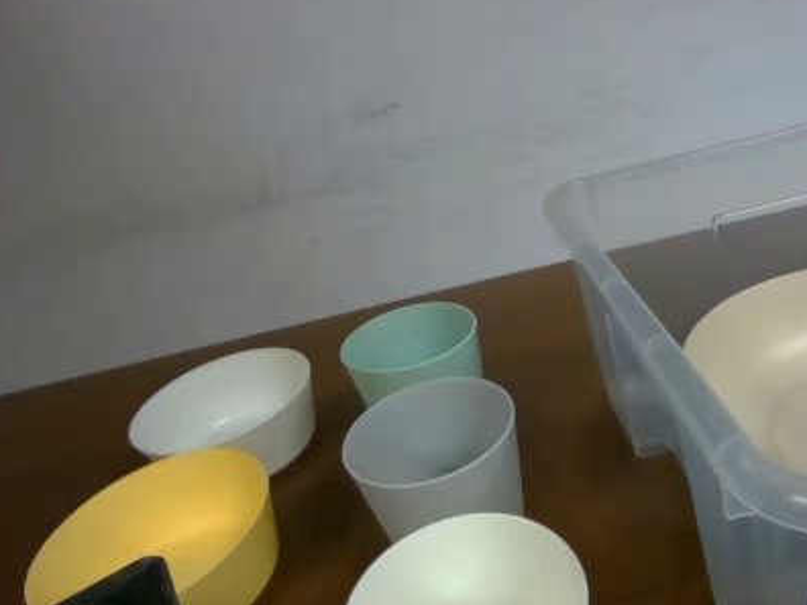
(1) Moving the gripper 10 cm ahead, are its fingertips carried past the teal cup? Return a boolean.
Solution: False
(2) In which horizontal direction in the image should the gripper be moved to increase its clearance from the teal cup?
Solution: right
